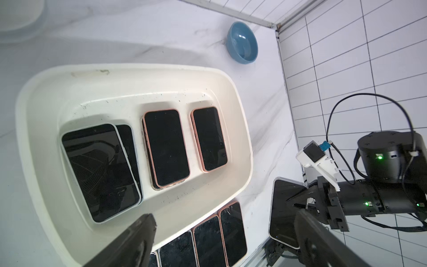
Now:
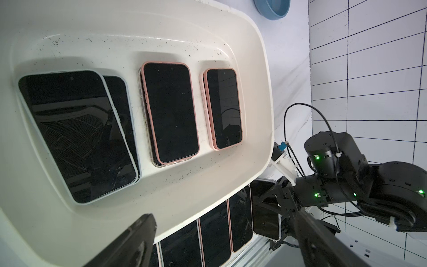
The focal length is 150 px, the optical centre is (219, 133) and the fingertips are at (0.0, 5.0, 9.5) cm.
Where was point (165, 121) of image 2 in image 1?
[161, 153]
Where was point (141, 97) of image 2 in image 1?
[142, 137]
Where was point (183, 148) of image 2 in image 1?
[176, 173]
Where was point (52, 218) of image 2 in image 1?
[78, 233]
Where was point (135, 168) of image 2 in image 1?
[138, 192]
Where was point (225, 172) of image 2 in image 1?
[214, 191]
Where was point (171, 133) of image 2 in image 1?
[166, 161]
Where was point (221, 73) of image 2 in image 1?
[204, 111]
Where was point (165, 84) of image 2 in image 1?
[161, 125]
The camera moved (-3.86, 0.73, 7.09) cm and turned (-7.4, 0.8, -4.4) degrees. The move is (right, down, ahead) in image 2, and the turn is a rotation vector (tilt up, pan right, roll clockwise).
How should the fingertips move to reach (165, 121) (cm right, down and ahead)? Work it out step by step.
Match in image 1: (161, 153)
Lens distortion: small
Without the rotation = (161, 153) rotated by (7.4, -0.8, 4.4) degrees = (158, 129)
Parallax in y = 129 - 121 = 8 px, too small to triangulate
Depth ~ 23.5 cm
Right of the camera ~ -8.4 cm
Down from the camera ~ -1.7 cm
From the fingertips = (right, down, depth) - fingertips = (-8.4, -1.7, 23.5) - (0.0, 5.0, 9.5) = (-8.4, -6.7, 14.0) cm
Is that point where the fingertips would close? no
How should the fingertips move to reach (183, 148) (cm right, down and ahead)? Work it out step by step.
Match in image 1: (176, 173)
Lens distortion: small
Without the rotation = (176, 173) rotated by (7.4, -0.8, 4.4) degrees = (173, 150)
Parallax in x = 173 - 183 = -10 px
Pixels from centre = 173 - 219 = -46 px
Depth = (focal length * move right - pixels from centre * move ahead) / parallax = (150 * (-3.86) - (-46) * 7.09) / (-10) = (-579 - (-326.14)) / (-10) = -252.86 / (-10) = 25.3 cm
Right of the camera = (x - centre x) * depth / focal length = (183 - 219) * 25.3 / 150 = -6.1 cm
Down from the camera = (y - centre y) * depth / focal length = (148 - 133) * 25.3 / 150 = 2.5 cm
From the fingertips = (right, down, depth) - fingertips = (-6.1, 2.5, 25.3) - (0.0, 5.0, 9.5) = (-6.1, -2.5, 15.8) cm
Is that point where the fingertips would close? no
